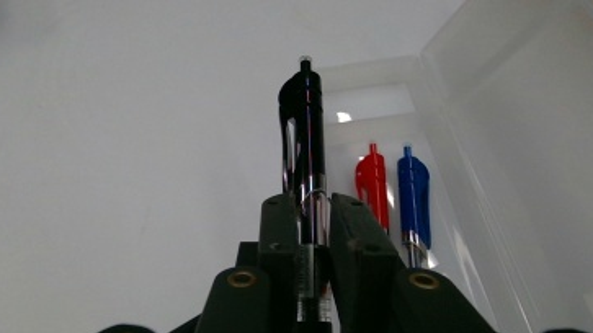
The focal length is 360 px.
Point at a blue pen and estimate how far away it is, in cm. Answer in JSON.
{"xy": [414, 175], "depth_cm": 18.7}
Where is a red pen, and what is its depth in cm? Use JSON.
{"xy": [371, 172], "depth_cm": 18.8}
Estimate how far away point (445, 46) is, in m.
0.198
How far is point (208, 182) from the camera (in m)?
0.207
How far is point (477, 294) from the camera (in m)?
0.168
